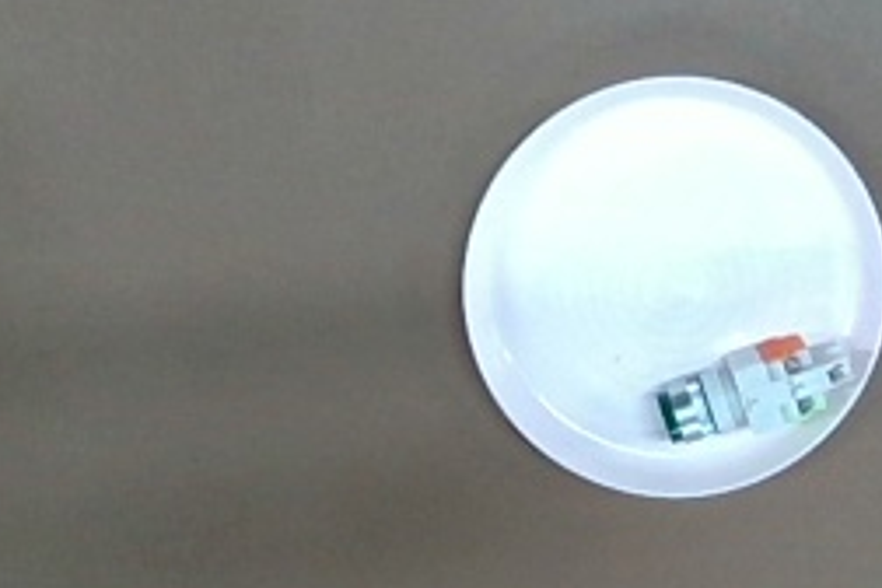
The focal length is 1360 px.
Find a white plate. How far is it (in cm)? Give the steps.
Pixel: (673, 292)
Edge pixels: (677, 78), (677, 498)
Span in pixels = 498 - 78 = 420 px
Physical span: about 18.4 cm
Depth = focal length * physical span / span in pixels = 1360 * 18.4 / 420 = 59.6 cm
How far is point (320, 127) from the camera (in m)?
0.600
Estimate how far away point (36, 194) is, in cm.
60.7
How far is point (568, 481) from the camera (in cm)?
61.7
